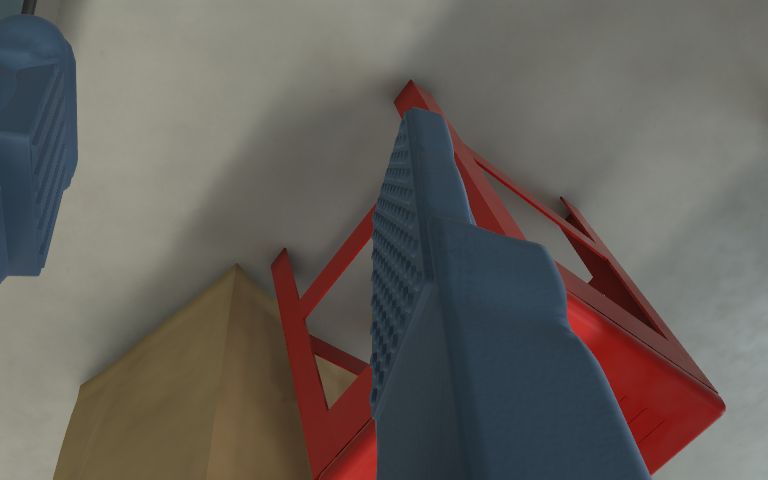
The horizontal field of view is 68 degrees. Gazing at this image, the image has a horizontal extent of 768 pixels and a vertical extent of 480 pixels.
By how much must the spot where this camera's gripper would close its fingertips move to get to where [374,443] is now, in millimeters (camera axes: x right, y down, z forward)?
(-9, 196, 357)

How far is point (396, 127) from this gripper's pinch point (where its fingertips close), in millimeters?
709

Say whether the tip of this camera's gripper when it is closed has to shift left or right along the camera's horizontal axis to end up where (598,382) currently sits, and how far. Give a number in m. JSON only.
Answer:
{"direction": "right", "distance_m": 0.025}

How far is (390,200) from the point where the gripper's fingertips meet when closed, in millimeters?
19

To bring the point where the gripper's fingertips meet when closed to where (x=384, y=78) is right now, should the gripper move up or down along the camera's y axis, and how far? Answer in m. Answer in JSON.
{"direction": "up", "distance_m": 0.207}

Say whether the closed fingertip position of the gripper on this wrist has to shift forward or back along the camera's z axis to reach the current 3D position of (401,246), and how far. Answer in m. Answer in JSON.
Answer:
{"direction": "back", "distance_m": 0.045}

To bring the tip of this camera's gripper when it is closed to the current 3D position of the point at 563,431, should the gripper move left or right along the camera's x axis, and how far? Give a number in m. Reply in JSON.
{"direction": "right", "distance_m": 0.018}

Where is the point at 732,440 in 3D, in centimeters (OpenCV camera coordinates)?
(78.6, 45.2, 129.4)

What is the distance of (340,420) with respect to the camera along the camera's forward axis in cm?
55.3

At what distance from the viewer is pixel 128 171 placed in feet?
2.650

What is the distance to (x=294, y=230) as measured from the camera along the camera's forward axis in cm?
88.9

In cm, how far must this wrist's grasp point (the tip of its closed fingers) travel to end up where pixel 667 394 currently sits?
48.9

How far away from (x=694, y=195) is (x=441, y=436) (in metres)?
1.052

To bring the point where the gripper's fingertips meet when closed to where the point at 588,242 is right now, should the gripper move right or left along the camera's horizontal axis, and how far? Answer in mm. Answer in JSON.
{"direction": "right", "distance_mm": 268}

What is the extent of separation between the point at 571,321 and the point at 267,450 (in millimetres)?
394

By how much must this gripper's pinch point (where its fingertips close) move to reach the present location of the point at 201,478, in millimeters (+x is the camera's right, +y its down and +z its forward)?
(-186, 262, 440)

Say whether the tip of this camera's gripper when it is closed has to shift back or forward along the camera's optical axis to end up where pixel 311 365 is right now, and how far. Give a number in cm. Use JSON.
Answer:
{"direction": "forward", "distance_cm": 50.7}

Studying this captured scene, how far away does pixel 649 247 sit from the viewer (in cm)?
100.8

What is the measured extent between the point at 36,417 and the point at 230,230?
0.490 m

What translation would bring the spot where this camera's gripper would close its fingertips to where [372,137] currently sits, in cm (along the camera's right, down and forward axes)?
(-1.7, -13.1, 69.5)
